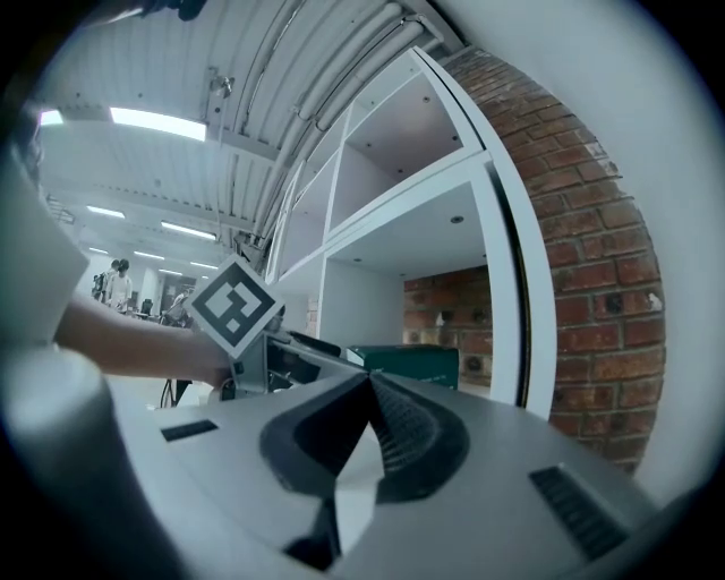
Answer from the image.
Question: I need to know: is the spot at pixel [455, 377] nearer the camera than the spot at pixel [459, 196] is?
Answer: Nope.

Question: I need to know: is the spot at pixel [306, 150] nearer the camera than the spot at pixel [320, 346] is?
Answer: Nope.

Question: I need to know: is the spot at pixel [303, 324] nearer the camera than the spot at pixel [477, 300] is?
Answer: Nope.

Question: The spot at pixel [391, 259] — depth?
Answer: About 30.3 cm.

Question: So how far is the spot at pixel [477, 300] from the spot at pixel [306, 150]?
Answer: About 168.8 cm.

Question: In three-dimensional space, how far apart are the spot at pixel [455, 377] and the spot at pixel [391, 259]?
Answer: About 22.3 cm.

